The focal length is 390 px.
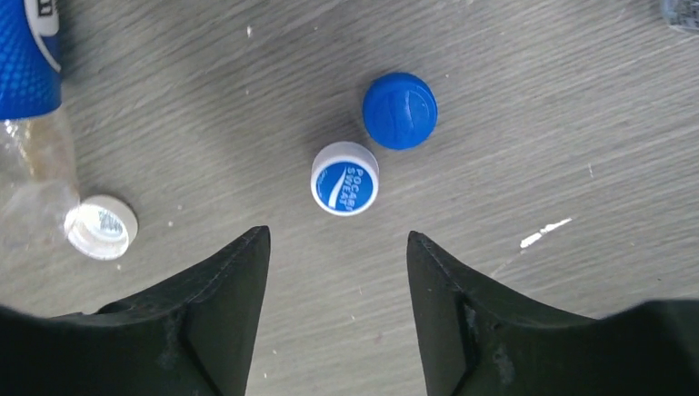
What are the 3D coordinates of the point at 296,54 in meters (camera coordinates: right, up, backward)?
(-0.021, 0.058, -0.158)

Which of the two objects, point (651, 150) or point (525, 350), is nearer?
point (525, 350)

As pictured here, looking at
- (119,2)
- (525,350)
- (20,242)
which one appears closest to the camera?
(525,350)

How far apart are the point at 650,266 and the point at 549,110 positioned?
108 mm

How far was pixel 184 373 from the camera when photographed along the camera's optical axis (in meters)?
0.074

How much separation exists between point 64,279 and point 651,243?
313 mm

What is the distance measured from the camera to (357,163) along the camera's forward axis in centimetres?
16.4

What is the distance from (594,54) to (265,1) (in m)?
0.131

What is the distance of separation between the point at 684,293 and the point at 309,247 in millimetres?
203

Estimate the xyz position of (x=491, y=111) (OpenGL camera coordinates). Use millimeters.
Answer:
(60, 37, -168)

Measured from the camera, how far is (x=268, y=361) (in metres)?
0.243

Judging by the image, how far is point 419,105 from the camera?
154 millimetres

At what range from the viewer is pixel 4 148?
14.3 centimetres

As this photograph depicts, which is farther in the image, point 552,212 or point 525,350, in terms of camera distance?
point 552,212

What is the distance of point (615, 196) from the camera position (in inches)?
7.32

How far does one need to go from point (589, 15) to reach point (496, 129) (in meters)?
0.053

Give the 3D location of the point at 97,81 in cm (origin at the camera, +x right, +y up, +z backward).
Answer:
(-10.7, 5.0, -16.4)

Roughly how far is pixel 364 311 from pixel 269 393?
97 mm

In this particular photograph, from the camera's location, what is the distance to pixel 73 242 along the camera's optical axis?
0.619ft

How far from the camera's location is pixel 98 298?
0.222 meters

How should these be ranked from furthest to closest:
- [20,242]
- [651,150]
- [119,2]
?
[20,242] > [651,150] > [119,2]

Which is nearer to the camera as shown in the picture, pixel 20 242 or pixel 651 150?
pixel 651 150

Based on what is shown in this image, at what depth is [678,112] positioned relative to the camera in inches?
6.56
